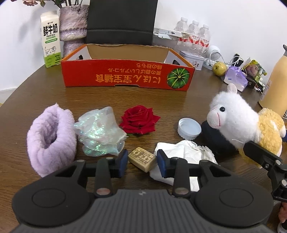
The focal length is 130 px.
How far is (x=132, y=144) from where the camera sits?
0.193 meters

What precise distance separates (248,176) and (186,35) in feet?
1.645

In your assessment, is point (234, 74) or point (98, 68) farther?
point (234, 74)

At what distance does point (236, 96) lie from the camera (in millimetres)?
135

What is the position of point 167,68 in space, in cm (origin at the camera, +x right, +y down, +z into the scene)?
(5.8, -11.9, 29.5)

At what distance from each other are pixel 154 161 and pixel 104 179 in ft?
0.281

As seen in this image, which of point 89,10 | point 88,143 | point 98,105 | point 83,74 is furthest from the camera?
point 89,10

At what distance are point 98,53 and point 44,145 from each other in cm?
43.9

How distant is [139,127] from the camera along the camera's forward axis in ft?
0.628

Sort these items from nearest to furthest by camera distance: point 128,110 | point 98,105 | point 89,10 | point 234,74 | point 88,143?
1. point 88,143
2. point 128,110
3. point 98,105
4. point 89,10
5. point 234,74

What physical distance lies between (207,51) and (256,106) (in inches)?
14.40

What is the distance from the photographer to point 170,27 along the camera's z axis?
1.709 ft

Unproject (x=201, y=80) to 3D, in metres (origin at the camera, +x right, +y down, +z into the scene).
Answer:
(0.215, -0.144, 0.444)

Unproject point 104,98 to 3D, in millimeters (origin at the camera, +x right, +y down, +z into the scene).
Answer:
(-83, -44, 273)

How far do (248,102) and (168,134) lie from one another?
0.401 m

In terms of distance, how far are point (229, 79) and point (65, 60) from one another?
1.925 ft

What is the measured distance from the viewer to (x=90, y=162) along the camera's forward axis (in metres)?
0.160

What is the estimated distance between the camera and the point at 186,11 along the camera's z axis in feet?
1.511

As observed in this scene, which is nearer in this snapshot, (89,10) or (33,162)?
(33,162)

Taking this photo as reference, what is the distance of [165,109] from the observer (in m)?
0.272

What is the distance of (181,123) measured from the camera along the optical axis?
22.0cm

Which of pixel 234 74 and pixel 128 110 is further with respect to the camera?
pixel 234 74

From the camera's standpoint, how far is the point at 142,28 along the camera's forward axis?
1.376 feet
